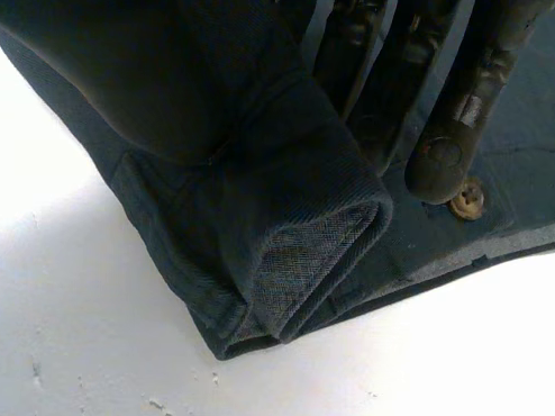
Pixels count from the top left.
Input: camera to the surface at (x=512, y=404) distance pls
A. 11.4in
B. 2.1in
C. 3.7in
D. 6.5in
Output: D.
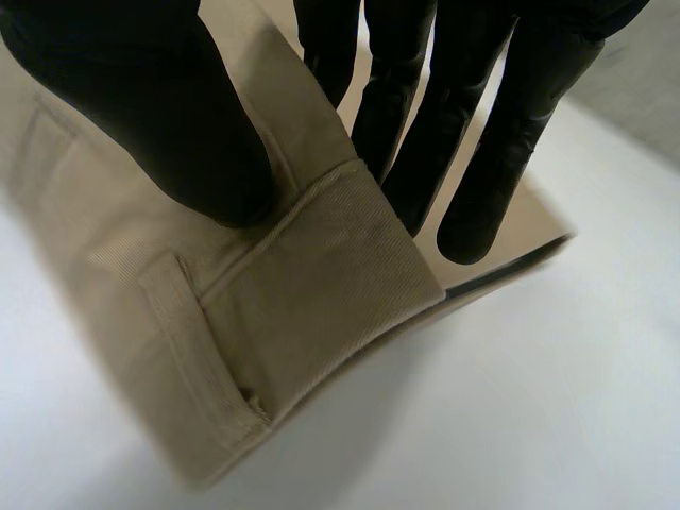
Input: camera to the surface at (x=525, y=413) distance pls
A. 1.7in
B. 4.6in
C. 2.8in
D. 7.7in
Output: D.
